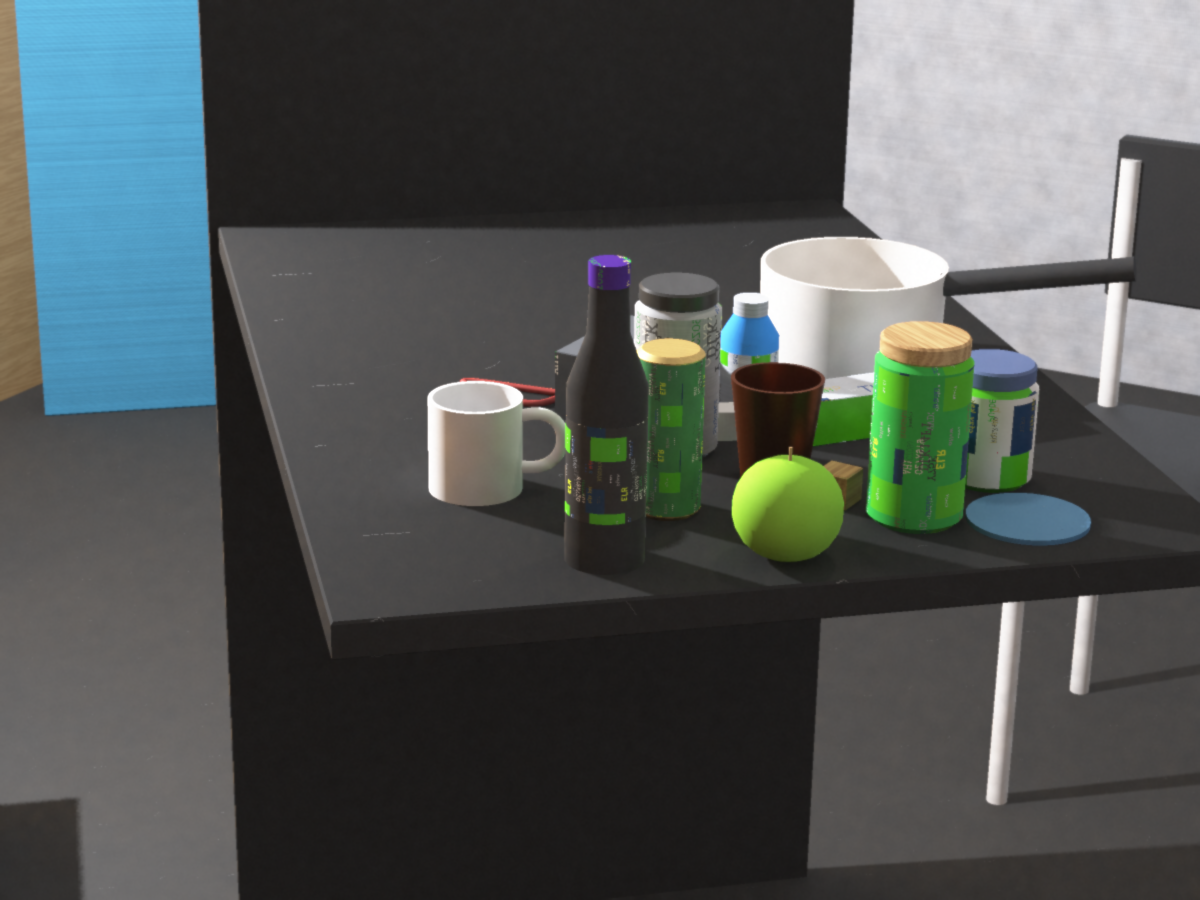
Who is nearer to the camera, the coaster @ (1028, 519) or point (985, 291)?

the coaster @ (1028, 519)

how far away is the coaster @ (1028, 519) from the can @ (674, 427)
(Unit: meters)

0.29 meters

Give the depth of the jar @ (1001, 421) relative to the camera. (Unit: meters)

1.88 meters

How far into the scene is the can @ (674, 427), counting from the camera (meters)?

1.81 meters

